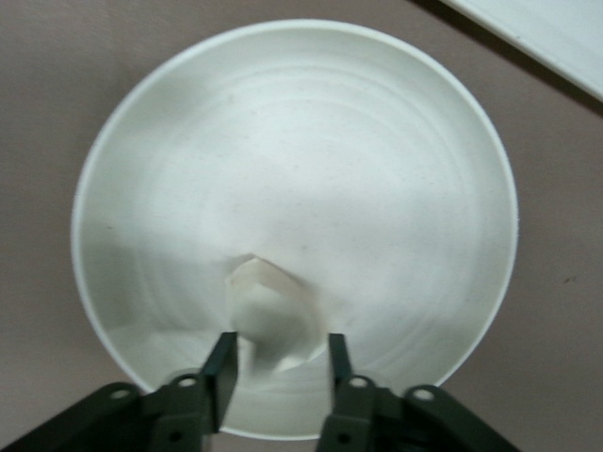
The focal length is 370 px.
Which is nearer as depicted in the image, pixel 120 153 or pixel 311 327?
pixel 120 153

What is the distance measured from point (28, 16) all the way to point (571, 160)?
25.5 cm

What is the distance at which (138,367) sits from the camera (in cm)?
16.7

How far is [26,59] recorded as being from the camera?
5.71 inches

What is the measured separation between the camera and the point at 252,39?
13.1cm

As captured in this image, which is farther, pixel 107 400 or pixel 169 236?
pixel 169 236

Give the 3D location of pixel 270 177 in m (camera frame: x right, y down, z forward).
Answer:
(-0.015, -0.024, 0.168)

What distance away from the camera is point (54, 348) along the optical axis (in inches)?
7.20

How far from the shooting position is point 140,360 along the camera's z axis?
16.9cm

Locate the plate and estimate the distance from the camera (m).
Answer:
(377,141), 0.169 m

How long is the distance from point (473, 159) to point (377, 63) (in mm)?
62

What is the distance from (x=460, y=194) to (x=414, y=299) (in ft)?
0.199

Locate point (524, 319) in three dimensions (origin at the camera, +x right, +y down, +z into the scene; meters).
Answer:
(0.132, 0.054, 0.217)

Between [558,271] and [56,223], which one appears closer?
[56,223]

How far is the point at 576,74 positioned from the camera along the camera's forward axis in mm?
175

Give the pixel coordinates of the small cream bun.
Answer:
(268, 315)

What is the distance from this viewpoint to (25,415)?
0.632ft

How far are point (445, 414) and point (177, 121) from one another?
5.45 inches

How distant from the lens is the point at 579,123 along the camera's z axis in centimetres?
18.4
